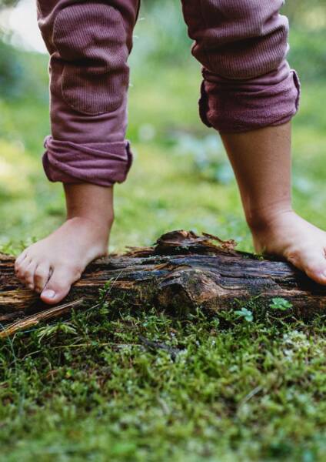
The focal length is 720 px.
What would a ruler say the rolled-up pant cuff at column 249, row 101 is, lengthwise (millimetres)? 110
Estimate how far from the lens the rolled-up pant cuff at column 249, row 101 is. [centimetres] 77.3
